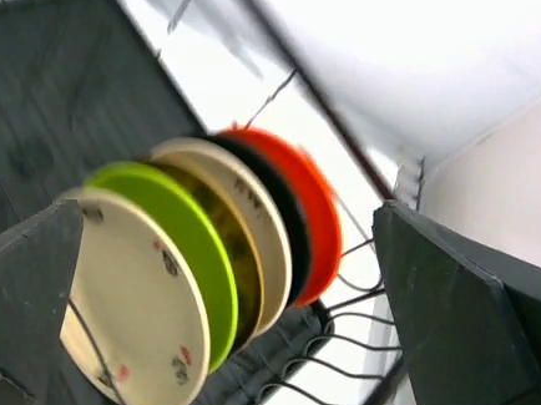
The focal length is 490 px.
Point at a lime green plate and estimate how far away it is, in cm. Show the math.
Pixel: (142, 183)
Edge pixels: (121, 162), (235, 334)
Span in the image = √((235 - 121)² + (334 - 162)²) = 206 px
Real span ≈ 13.5 cm
Depth = focal length × real span / span in the image = 490 × 13.5 / 206 = 32.1 cm
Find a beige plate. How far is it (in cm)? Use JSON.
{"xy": [136, 297], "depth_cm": 32.6}
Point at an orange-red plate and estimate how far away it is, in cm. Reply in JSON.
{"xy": [294, 165], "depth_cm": 34.6}
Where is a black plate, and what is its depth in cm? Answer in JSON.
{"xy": [274, 183], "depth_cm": 33.1}
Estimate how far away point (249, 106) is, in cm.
57.0
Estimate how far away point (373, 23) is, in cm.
58.0
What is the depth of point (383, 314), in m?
0.524
